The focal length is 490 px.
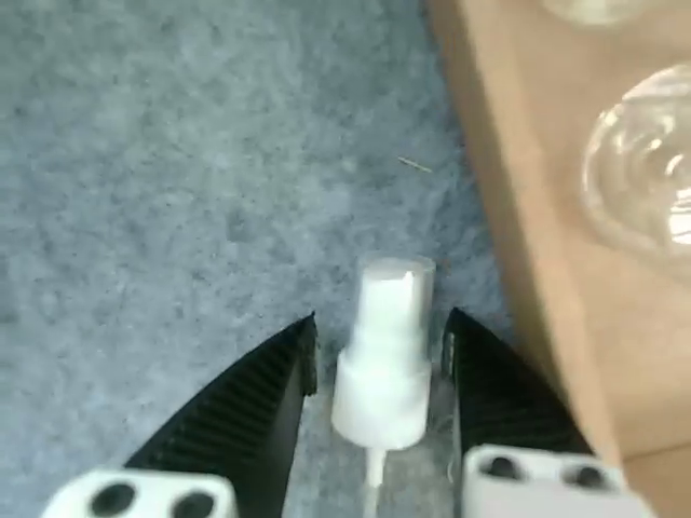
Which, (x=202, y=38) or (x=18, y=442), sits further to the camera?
(x=18, y=442)

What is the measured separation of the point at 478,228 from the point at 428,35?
45mm

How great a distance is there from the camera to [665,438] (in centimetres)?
12.2

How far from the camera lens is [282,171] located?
0.11m

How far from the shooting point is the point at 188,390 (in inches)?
5.13

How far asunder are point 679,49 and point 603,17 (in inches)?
0.68

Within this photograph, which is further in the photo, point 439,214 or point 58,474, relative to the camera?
point 58,474

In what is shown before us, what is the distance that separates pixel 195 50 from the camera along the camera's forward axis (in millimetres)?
106

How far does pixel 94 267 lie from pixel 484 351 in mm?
96

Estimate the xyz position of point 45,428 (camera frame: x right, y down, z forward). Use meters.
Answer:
(-0.084, 0.048, 0.137)

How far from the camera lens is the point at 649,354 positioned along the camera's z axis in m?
0.12

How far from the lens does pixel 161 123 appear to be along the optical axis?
111 millimetres

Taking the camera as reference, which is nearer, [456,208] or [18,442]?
[456,208]

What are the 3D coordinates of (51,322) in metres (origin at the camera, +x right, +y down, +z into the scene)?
(-0.076, 0.017, 0.127)

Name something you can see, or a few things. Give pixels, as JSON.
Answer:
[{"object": "box wall", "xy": [518, 216]}]

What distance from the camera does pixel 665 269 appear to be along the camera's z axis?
111mm

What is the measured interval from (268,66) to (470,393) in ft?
0.26

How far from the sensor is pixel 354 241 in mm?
117
